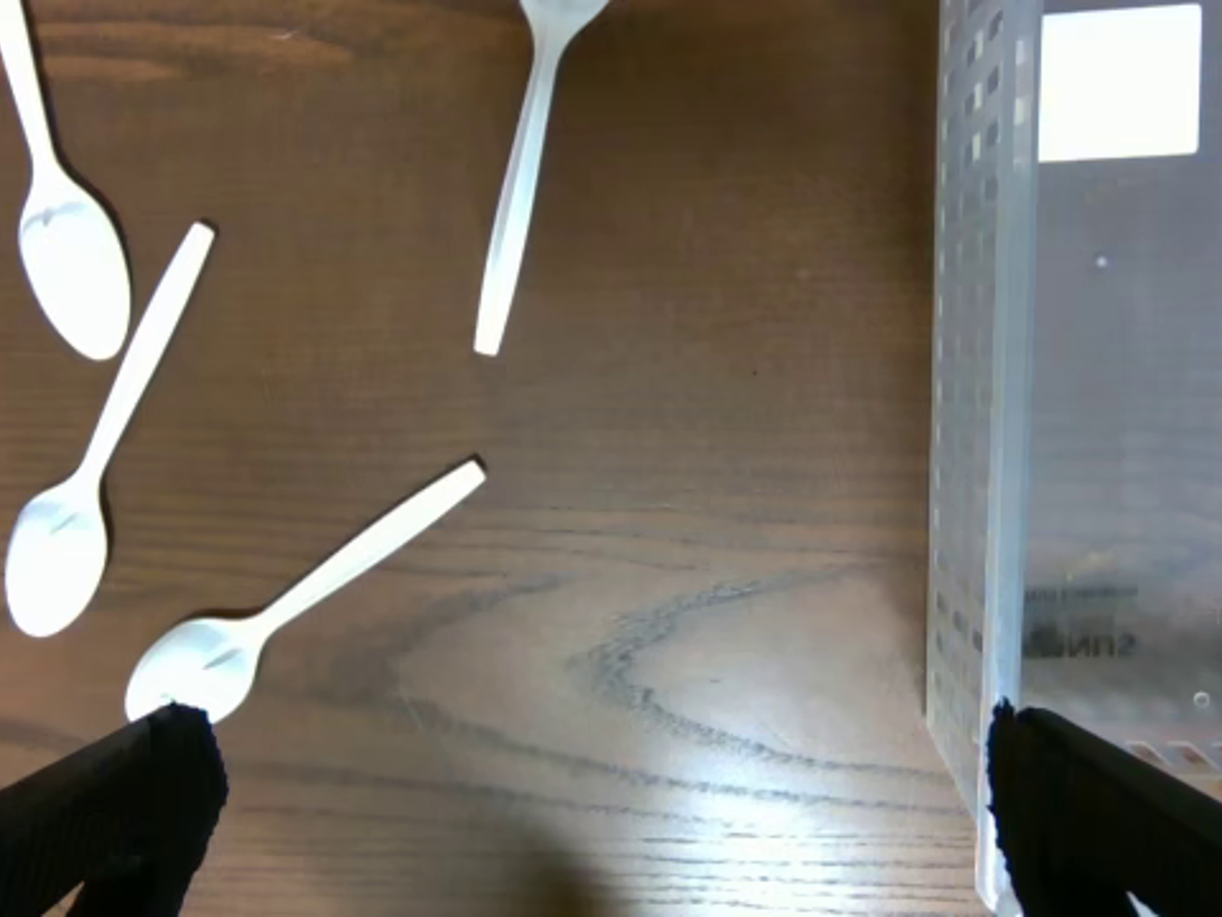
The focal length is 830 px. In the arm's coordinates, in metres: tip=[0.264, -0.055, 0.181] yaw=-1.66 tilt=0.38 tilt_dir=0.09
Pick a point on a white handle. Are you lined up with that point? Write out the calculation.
White handle: pixel (148, 340)
Spot straight below the gripper: (628, 512)
Gap right in the picture ≈ -0.173 m
Gap up in the picture ≈ 0.058 m
Picture right, in the arm's axes = (cos(yaw), sin(yaw)) = (cos(-1.66), sin(-1.66)) = (-0.089, -0.996)
Picture up, in the arm's axes = (-sin(yaw), cos(yaw)) = (0.996, -0.089)
Move = gap right × picture right + gap up × picture up = -0.173 × (-0.089, -0.996) + 0.058 × (0.996, -0.089) = (0.073, 0.167) m
Goal = tip + move = (0.264, -0.055) + (0.073, 0.167) = (0.337, 0.112) m
Length of the move = √(0.073² + 0.167²) = 0.182 m
Lined up (within 0.02 m)? 0.182 ≥ 0.02, so no
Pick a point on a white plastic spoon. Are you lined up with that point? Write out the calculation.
White plastic spoon: pixel (75, 266)
Spot straight below the gripper: (628, 512)
Gap right in the picture ≈ -0.199 m
Gap up in the picture ≈ 0.084 m
Picture right, in the arm's axes = (cos(yaw), sin(yaw)) = (cos(-1.66), sin(-1.66)) = (-0.089, -0.996)
Picture up, in the arm's axes = (-sin(yaw), cos(yaw)) = (0.996, -0.089)
Move = gap right × picture right + gap up × picture up = -0.199 × (-0.089, -0.996) + 0.084 × (0.996, -0.089) = (0.101, 0.191) m
Goal = tip + move = (0.264, -0.055) + (0.101, 0.191) = (0.365, 0.136) m
Length of the move = √(0.101² + 0.191²) = 0.216 m
Lined up (within 0.02 m)? 0.216 ≥ 0.02, so no
